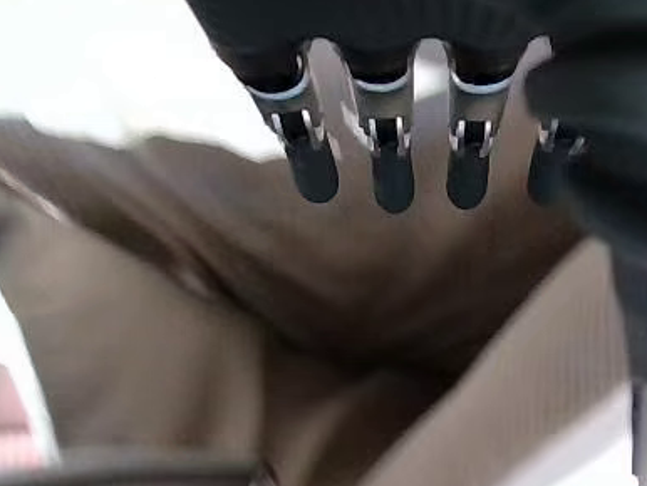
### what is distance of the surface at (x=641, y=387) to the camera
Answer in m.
0.086

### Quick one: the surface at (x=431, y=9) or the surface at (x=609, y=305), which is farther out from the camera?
surface at (x=609, y=305)

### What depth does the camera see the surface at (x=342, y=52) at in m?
0.123

